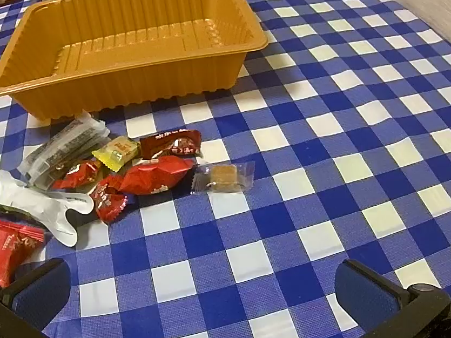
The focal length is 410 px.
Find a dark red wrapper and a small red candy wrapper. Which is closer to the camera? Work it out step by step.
Dark red wrapper: at (184, 141), depth ~ 34.7 cm
Small red candy wrapper: at (151, 175), depth ~ 30.6 cm
Depths: 30.6 < 34.7
Closer to the camera: small red candy wrapper
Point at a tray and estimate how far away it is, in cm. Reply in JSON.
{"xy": [175, 34], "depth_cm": 49.9}
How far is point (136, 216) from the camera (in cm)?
31.5
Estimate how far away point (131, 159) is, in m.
0.352
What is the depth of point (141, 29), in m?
0.513
